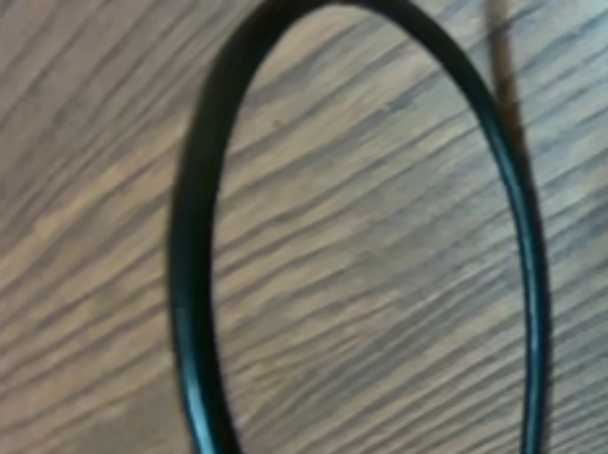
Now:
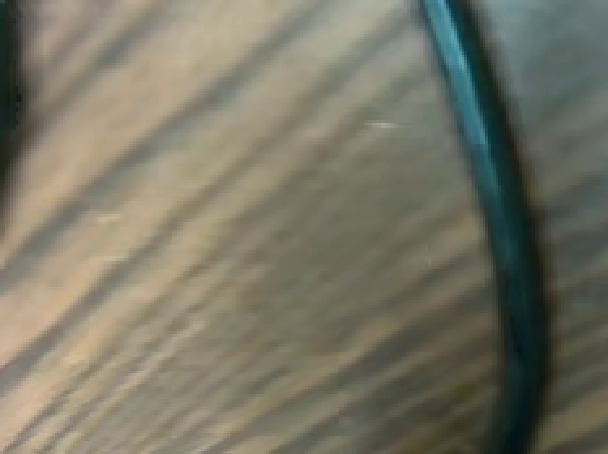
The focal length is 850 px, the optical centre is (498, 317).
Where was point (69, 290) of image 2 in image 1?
out of view
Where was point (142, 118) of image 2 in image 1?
out of view
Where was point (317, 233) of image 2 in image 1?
out of view
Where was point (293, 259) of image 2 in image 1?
out of view
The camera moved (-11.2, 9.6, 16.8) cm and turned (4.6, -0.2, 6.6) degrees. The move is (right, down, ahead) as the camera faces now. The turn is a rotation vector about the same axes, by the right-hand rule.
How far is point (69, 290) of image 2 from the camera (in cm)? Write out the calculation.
Match in image 1: out of view, so can't triangulate
Depth by eye ≈ 10.6 cm
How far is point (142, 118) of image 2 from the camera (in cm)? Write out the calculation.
Match in image 1: out of view, so can't triangulate
Depth by eye ≈ 9.5 cm
